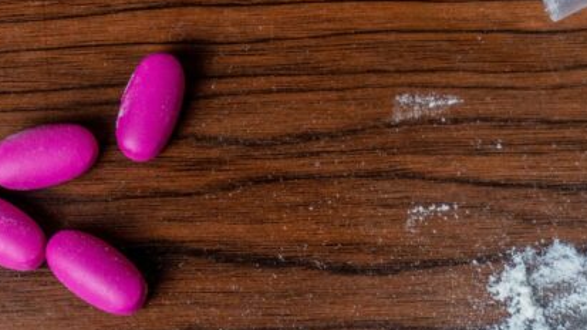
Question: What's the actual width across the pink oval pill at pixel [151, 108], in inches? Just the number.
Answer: 0.4

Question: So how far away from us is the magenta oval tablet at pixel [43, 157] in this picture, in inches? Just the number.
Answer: 11.3

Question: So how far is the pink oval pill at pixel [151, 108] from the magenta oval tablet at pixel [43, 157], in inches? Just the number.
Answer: 0.8

